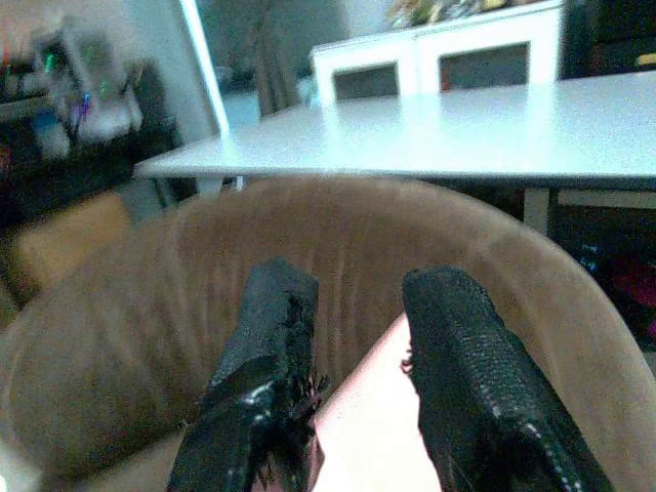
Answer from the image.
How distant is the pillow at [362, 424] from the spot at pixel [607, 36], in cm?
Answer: Estimated: 108.3 centimetres.
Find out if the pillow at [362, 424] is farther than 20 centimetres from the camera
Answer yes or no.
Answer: Yes.
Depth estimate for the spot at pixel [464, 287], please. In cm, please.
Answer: About 8.0 centimetres.
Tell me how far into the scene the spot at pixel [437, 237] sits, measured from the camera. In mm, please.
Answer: Roughly 462 millimetres.
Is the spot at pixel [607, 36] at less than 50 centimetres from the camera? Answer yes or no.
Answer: No.
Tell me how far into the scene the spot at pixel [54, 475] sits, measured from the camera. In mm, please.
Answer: It's roughly 610 millimetres from the lens.
